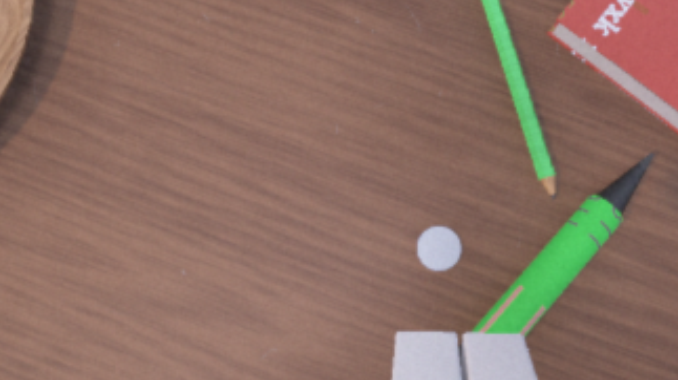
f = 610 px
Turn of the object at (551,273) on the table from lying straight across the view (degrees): 45
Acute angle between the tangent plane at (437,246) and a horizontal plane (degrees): 0
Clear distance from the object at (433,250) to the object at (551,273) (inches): 0.9
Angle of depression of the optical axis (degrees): 80
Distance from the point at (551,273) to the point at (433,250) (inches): 2.0
